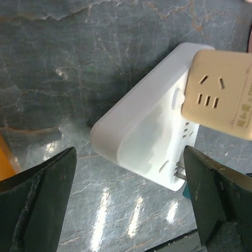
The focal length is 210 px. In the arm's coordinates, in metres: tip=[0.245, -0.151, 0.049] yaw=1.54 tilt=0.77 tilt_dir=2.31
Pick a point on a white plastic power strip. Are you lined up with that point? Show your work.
White plastic power strip: pixel (140, 136)
Where the gripper would land if it went straight down: (129, 152)
Error right in the picture ≈ 0.007 m
Error up in the picture ≈ 0.012 m
Picture right, in the arm's axes = (cos(yaw), sin(yaw)) = (cos(1.54), sin(1.54)) = (0.031, 1.000)
Picture up, in the arm's axes = (-sin(yaw), cos(yaw)) = (-1.000, 0.031)
Move = error right · picture right + error up · picture up = 0.007 · (0.031, 1.000) + 0.012 · (-1.000, 0.031) = (-0.012, 0.007) m
Target = tip + move = (0.245, -0.151) + (-0.012, 0.007) = (0.233, -0.144) m
Distance to move = √((-0.012)² + 0.007²) = 0.014 m
Lined up (within 0.02 m)? 0.014 < 0.02, so yes
